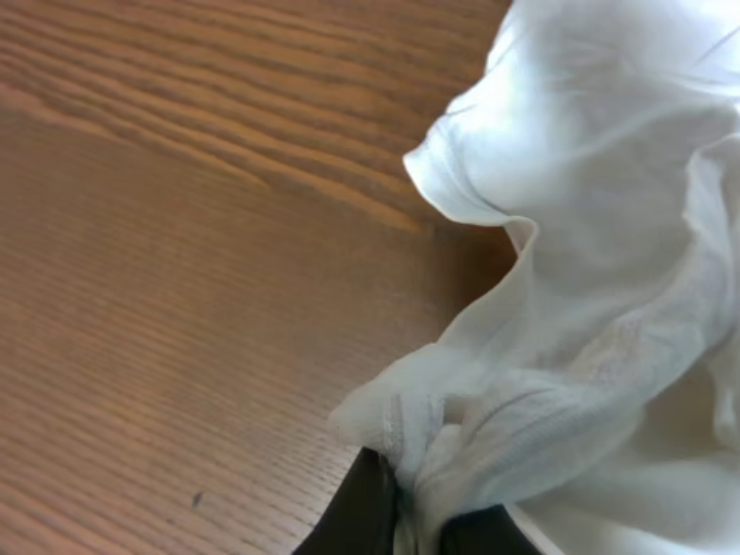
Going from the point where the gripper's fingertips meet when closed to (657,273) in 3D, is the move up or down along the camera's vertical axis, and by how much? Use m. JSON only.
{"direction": "up", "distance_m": 0.035}

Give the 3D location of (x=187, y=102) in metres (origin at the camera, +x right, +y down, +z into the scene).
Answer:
(-0.084, -0.082, 0.241)

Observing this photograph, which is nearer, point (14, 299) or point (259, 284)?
point (259, 284)

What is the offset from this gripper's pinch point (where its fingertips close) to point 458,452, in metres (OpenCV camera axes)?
(0.006, -0.005, -0.014)

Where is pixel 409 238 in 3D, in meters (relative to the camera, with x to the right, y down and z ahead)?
(0.017, -0.017, 0.210)

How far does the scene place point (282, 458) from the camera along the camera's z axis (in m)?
0.212

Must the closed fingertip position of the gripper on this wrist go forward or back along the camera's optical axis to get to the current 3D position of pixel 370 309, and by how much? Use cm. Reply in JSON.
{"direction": "forward", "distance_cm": 11.6}

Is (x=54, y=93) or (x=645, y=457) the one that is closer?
(x=645, y=457)

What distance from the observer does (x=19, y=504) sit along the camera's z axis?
23.6cm

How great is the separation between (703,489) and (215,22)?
28.4cm

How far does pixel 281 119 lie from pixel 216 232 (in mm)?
58

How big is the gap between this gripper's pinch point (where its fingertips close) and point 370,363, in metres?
0.113

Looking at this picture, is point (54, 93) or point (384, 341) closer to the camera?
point (384, 341)

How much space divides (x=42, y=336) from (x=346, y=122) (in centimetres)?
17.1

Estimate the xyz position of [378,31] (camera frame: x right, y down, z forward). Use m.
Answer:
(0.004, -0.110, 0.224)

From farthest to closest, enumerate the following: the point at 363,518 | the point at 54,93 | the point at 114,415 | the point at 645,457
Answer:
the point at 54,93 → the point at 114,415 → the point at 645,457 → the point at 363,518

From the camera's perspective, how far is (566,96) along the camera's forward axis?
0.193 meters

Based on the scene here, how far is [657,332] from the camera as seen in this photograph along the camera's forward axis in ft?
0.526

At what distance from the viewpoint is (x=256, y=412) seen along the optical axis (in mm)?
217

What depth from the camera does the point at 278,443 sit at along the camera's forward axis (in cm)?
21.3

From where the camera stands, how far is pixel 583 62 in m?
0.192

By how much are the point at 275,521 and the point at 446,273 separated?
0.124m

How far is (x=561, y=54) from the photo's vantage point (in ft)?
0.638

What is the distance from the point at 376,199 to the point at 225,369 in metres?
0.098

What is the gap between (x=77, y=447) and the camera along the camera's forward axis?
0.233m

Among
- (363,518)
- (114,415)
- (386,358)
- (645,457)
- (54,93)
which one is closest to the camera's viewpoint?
(363,518)

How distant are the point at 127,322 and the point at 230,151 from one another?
0.295 feet
